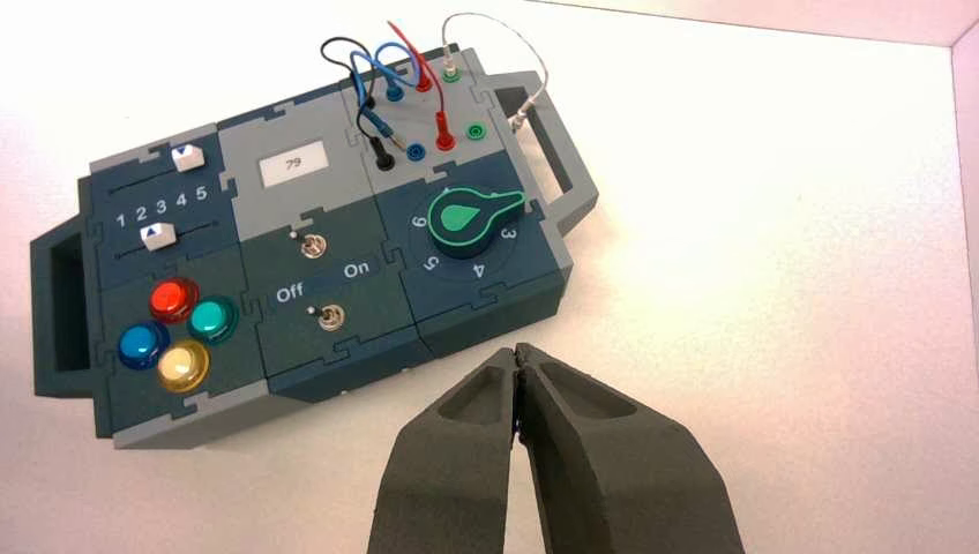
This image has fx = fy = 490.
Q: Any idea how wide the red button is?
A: Roughly 0.029 m.
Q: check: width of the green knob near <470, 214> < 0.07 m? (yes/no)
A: yes
